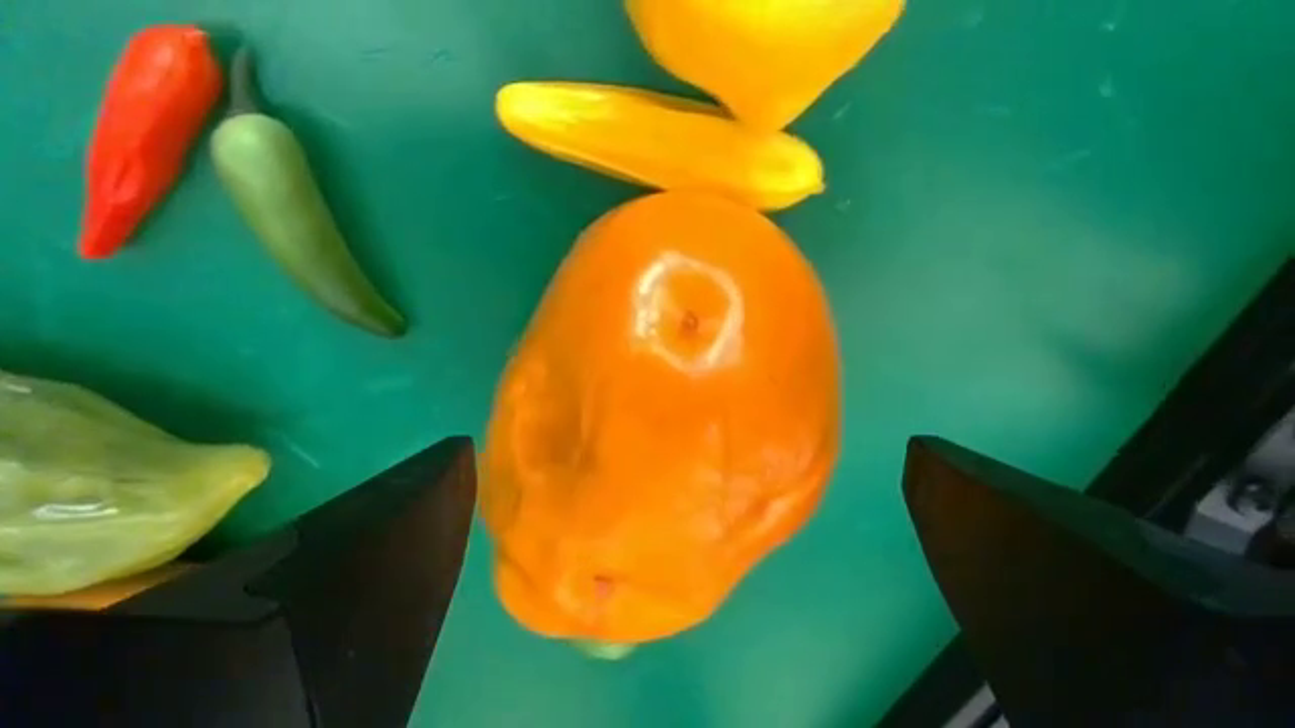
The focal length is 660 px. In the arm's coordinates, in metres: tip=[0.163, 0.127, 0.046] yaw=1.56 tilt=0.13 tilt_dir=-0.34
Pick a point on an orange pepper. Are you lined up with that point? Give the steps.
Orange pepper: pixel (664, 413)
Where the gripper would land: (707, 471)
Offset right in the picture ~ -0.007 m
Offset up in the picture ~ 0.012 m
Picture right, in the arm's axes = (cos(yaw), sin(yaw)) = (cos(1.56), sin(1.56)) = (0.011, 1.000)
Picture up, in the arm's axes = (-sin(yaw), cos(yaw)) = (-1.000, 0.011)
Move = offset right * picture right + offset up * picture up = -0.007 * (0.011, 1.000) + 0.012 * (-1.000, 0.011) = (-0.012, -0.007) m
Target = tip + move = (0.163, 0.127) + (-0.012, -0.007) = (0.151, 0.120) m
Length of the move = sqrt((-0.012)**2 + (-0.007)**2) = 0.014 m
Lined up (within 0.02 m)? 0.014 < 0.02, so yes
